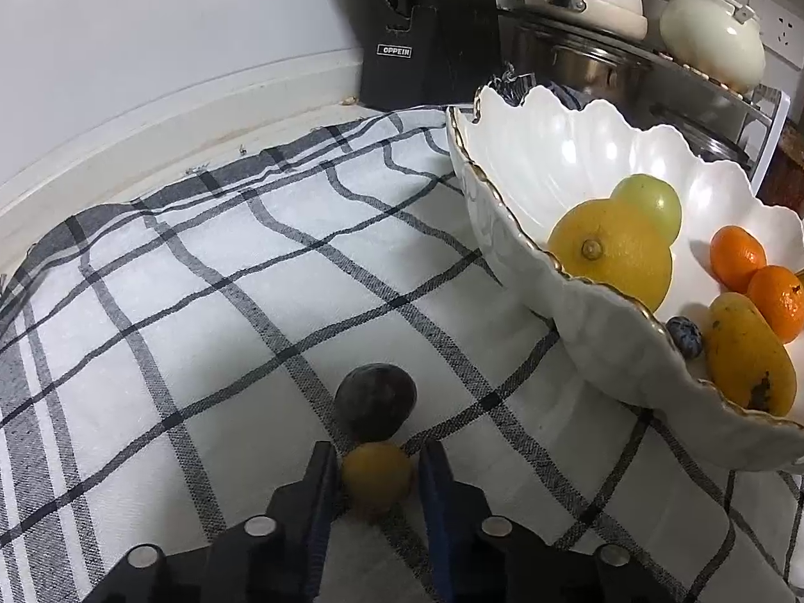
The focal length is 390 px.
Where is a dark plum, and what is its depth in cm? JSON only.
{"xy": [375, 400], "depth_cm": 12.2}
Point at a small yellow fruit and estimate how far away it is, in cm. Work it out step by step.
Position in the image: (376, 477)
Endpoints: (347, 493), (409, 457)
Size in the image = √((409 - 347)² + (493 - 457)²) = 72 px
Real size ≈ 2.1 cm
Distance = focal length · real size / size in the image = 390 · 2.1 / 72 = 11.4 cm
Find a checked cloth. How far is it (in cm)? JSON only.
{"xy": [189, 327], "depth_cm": 16.6}
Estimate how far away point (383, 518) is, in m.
0.117
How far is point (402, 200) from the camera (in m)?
0.231
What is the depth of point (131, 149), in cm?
25.3
